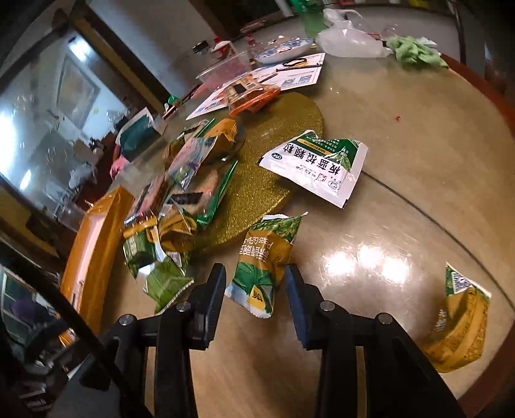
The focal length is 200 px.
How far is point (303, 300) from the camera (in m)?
0.083
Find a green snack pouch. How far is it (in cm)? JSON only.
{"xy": [265, 250], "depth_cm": 11.4}
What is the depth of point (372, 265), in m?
0.128
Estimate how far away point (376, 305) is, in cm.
11.2
